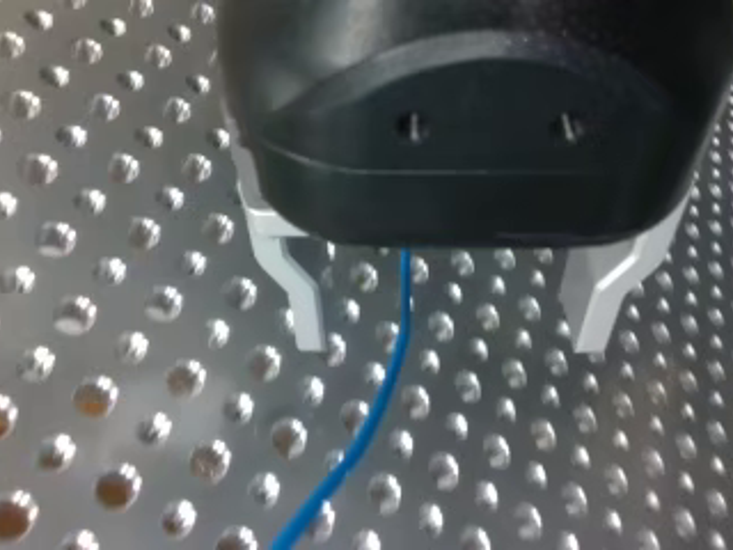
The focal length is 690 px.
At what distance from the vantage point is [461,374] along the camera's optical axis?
0.674 ft

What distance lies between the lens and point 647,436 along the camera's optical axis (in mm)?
229

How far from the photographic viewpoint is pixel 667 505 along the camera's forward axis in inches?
8.56

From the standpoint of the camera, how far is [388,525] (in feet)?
0.557

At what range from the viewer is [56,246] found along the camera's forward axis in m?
0.168

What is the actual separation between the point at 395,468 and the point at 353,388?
0.077 ft

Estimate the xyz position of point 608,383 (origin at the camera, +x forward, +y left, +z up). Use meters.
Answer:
(0.234, -0.083, -0.037)

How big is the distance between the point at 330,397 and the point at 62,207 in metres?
0.081

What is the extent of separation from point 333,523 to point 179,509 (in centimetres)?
3.6

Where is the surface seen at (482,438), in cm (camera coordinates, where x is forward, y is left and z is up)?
(19.7, -3.3, -4.7)

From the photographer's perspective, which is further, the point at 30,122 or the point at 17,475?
the point at 30,122

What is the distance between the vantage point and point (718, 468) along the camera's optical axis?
9.36 inches

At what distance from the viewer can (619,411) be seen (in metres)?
0.229

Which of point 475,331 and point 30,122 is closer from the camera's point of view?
point 30,122

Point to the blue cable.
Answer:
(392, 367)

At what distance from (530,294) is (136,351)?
0.133 metres

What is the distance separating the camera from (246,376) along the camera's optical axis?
17.3 cm

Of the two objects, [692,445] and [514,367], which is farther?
[692,445]
